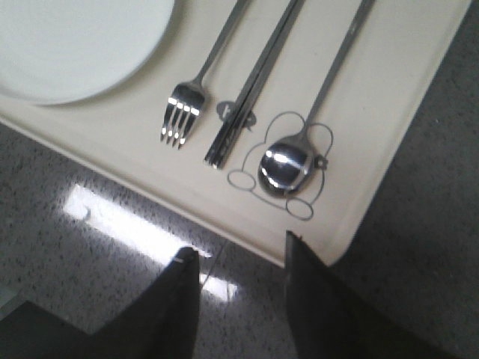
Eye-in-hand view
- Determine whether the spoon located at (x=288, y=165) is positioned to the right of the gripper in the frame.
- yes
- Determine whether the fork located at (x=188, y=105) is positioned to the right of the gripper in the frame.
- no
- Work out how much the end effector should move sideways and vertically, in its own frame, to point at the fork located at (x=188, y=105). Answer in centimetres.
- left: 4.0 cm and up: 2.2 cm
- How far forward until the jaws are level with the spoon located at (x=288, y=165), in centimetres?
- about 14.5 cm
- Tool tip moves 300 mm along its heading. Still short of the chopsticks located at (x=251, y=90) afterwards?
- no
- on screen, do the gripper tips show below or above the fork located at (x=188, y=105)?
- below
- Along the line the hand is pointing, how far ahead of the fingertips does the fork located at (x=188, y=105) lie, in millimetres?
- about 169 mm
